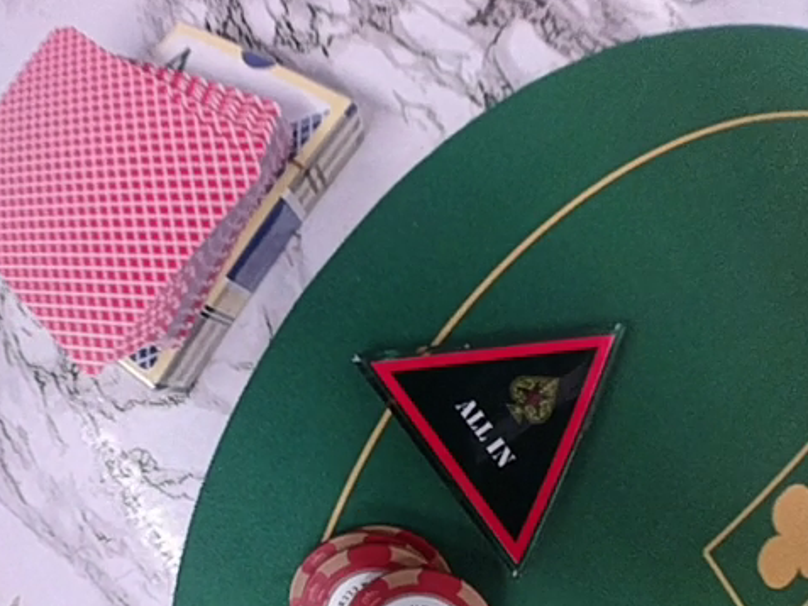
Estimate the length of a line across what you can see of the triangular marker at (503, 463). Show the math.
Physical size ≈ 5.3 cm
Edge pixels: (490, 350), (516, 563)
Apparent size = √((516 - 490)² + (563 - 350)²) = 215 px
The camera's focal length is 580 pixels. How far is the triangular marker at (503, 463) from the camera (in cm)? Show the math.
Depth = focal length × physical size / apparent size = 580 × 5.3 / 215 = 14.3 cm
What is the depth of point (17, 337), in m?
0.167
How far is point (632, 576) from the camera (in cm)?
14.1
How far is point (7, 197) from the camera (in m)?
0.131
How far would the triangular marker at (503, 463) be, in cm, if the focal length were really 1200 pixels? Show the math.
Depth = focal length × physical size / apparent size = 1200 × 5.3 / 215 = 29.6 cm
